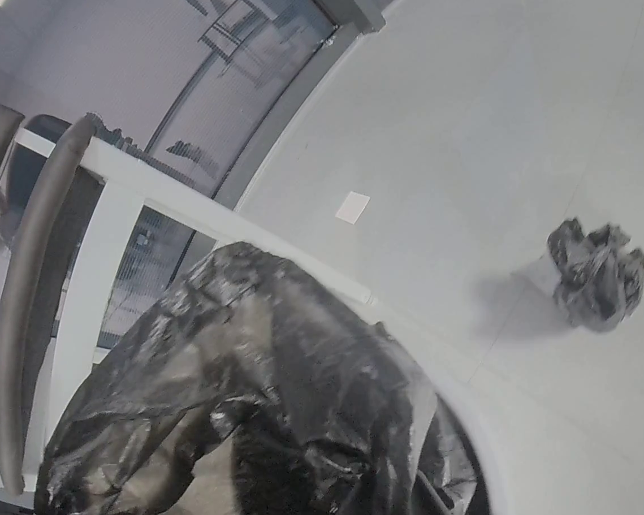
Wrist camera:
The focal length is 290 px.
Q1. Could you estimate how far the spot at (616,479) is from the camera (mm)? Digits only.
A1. 151

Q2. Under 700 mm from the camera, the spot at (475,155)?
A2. Yes.

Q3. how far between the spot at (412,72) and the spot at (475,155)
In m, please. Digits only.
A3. 0.377

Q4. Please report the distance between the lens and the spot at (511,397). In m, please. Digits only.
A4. 0.277

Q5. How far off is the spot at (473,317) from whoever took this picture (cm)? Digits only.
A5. 35.2

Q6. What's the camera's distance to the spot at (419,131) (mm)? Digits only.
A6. 571

